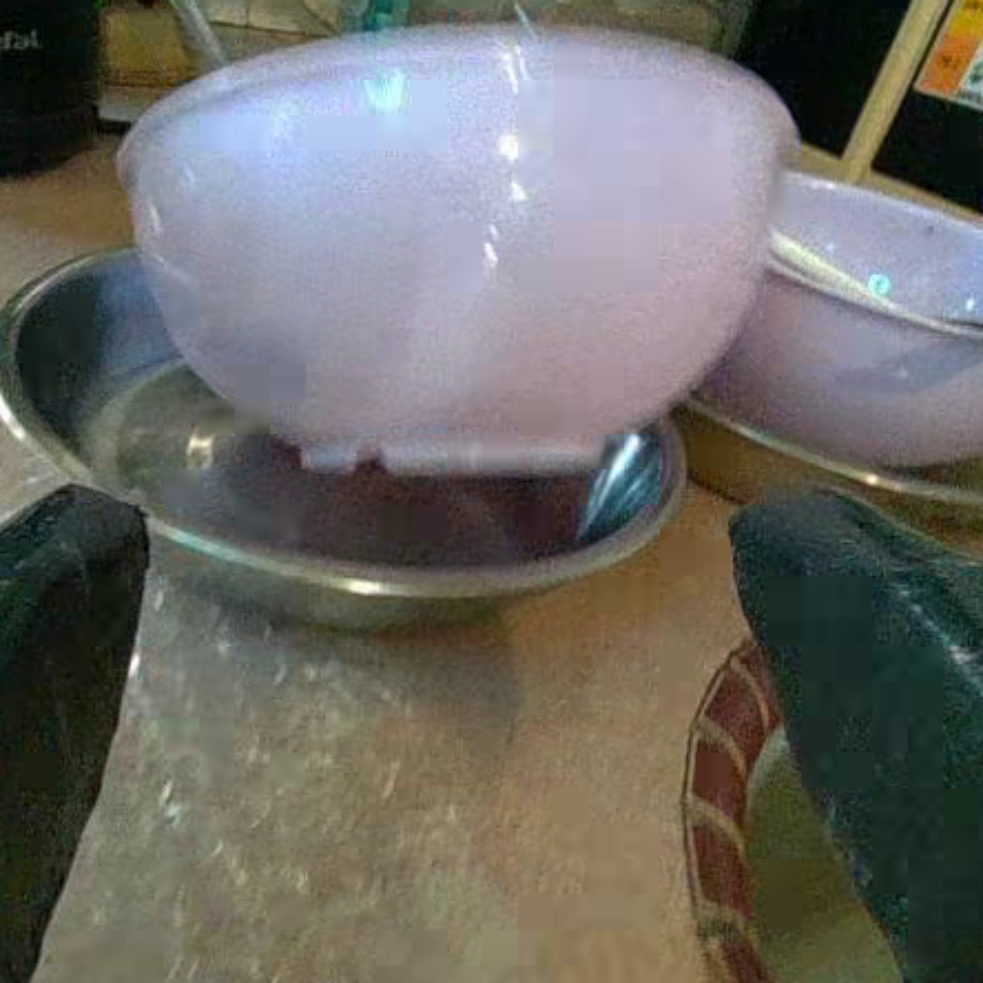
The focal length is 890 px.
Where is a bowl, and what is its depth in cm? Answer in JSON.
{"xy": [443, 249], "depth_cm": 14.6}
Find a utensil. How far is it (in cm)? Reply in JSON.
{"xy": [147, 408], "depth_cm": 23.0}
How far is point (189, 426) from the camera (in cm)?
23.4
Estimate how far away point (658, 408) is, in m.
0.175
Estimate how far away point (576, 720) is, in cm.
17.9
